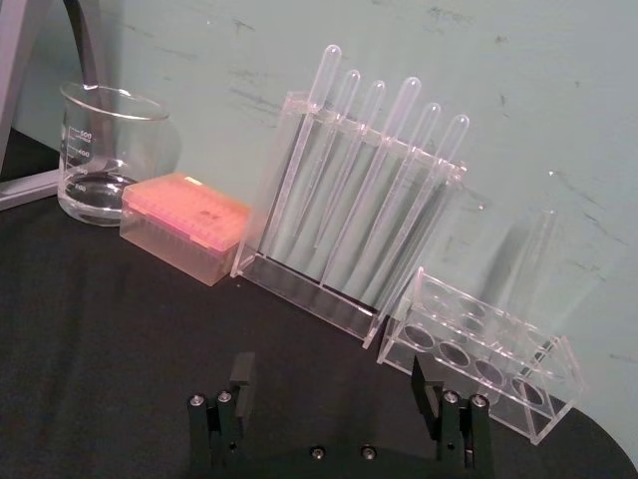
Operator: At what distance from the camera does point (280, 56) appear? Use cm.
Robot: 37.1 cm
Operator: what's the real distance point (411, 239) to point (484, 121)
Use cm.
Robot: 12.6 cm
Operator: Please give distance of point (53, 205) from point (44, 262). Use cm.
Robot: 9.8 cm
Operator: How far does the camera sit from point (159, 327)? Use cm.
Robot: 30.3 cm
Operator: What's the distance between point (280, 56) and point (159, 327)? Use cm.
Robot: 26.7 cm
